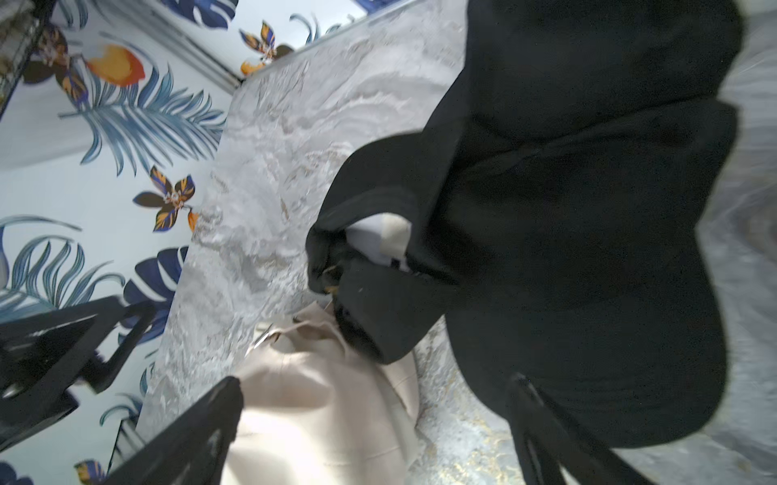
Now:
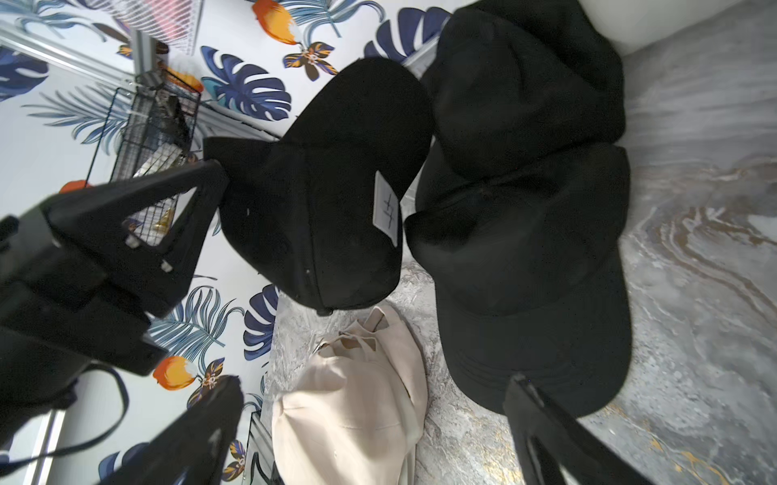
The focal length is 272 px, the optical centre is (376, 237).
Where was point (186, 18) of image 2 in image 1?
out of view
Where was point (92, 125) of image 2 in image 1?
out of view
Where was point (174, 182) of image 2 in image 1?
moved
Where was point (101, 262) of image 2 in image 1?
out of view
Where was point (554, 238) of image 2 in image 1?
[669, 211]
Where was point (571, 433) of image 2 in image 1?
on the gripper
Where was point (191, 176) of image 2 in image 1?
moved
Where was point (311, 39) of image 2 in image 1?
out of view
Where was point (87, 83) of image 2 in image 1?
out of view
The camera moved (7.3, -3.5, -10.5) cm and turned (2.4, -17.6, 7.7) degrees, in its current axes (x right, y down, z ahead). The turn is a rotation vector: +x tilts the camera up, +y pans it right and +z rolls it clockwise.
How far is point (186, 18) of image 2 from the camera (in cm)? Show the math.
Match in image 1: out of view, so can't triangulate
Depth ≈ 32.4 cm
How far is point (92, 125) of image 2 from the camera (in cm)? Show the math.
Match in image 1: out of view, so can't triangulate
Depth ≈ 58.0 cm
